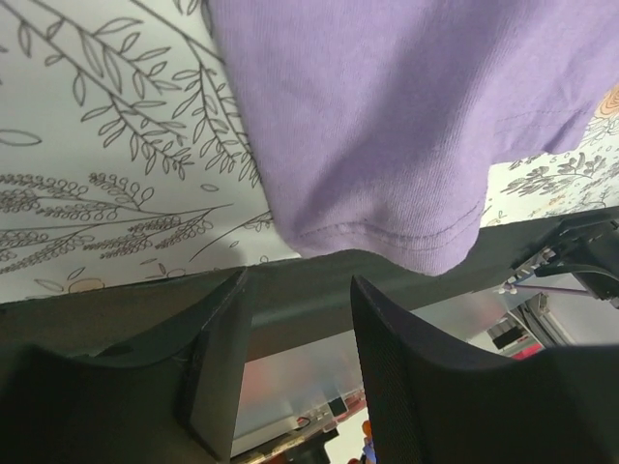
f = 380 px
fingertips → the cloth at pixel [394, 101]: 7.6 cm
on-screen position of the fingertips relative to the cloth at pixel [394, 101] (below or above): below
